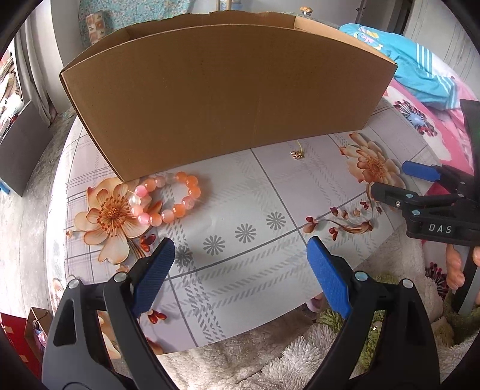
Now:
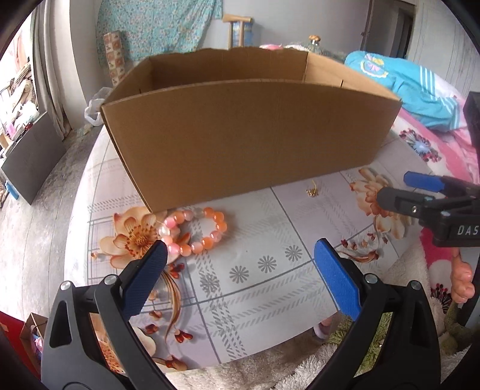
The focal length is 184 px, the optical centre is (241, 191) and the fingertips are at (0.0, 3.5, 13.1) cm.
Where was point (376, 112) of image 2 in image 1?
[368, 71]
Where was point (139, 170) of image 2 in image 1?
[105, 136]
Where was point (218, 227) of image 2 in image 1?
[190, 192]
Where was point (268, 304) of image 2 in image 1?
[247, 279]
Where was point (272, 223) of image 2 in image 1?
[252, 187]
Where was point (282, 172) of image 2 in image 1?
[264, 132]
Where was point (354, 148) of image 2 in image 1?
[344, 109]
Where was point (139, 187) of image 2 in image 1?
[106, 154]
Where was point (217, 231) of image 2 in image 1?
[190, 196]
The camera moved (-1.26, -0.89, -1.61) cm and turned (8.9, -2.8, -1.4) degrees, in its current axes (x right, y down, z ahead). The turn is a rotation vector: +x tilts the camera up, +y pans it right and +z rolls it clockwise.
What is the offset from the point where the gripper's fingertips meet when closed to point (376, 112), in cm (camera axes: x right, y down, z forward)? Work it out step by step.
Match in image 1: (368, 71)
Lens distortion: too large to triangulate
Depth by eye ≈ 14.0 cm
Right of the camera ≈ 14.0 cm
Down from the camera ≈ -8.2 cm
Offset = (right, down, depth) - fingertips = (14.0, -8.2, 14.0) - (0.0, 3.5, 13.1) = (14.0, -11.7, 0.9) cm
If I closed now, would that point be between the fingertips? no
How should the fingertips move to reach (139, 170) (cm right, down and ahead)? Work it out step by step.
Match in image 1: (105, 136)
Lens distortion: too large to triangulate
Depth by eye ≈ 12.1 cm
Right of the camera ≈ -7.6 cm
Down from the camera ≈ -1.5 cm
Offset = (right, down, depth) - fingertips = (-7.6, -1.5, 12.1) - (0.0, 3.5, 13.1) = (-7.6, -5.0, -1.0) cm
If I closed now, would that point be between the fingertips? no
